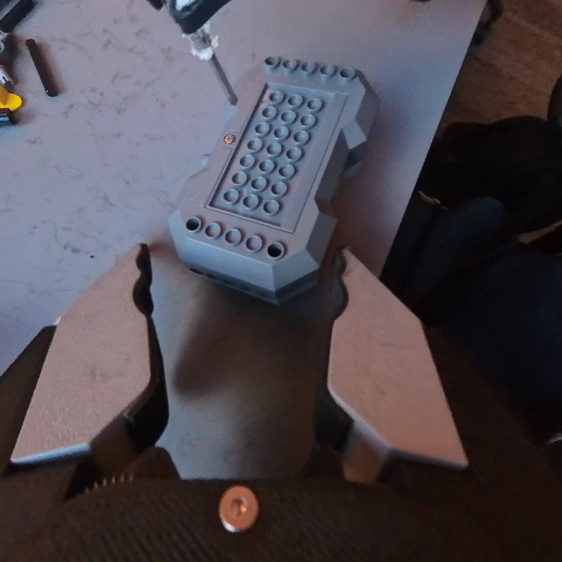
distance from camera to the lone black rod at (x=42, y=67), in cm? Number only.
14.6
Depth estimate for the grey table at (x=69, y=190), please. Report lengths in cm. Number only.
14.3
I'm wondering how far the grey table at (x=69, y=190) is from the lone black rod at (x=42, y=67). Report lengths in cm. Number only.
6.3
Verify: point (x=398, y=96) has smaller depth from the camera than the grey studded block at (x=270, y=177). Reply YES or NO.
NO.
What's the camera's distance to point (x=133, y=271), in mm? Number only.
105
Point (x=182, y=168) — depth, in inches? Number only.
6.2
